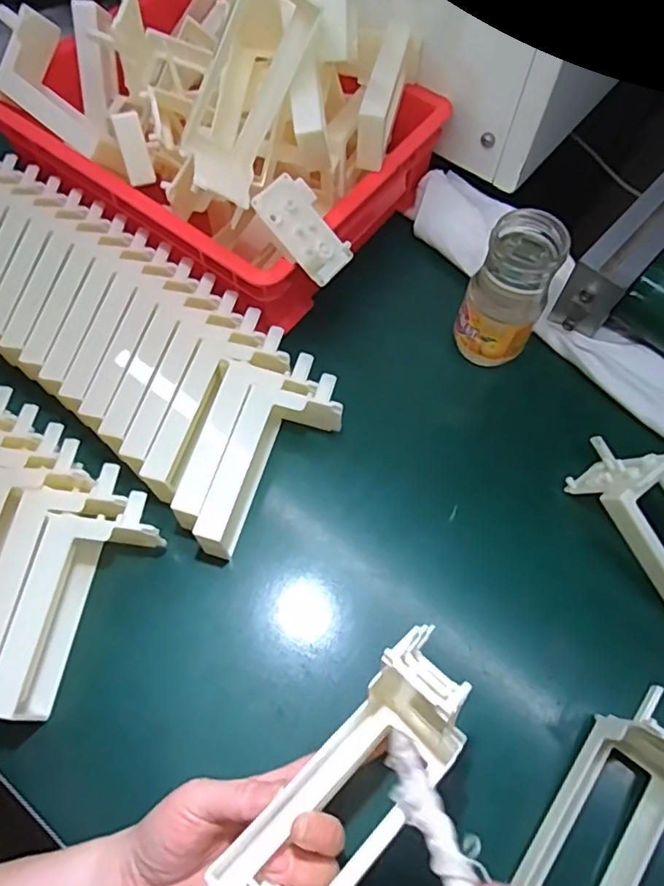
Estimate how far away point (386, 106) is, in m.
0.469
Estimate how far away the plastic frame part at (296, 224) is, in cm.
42.9
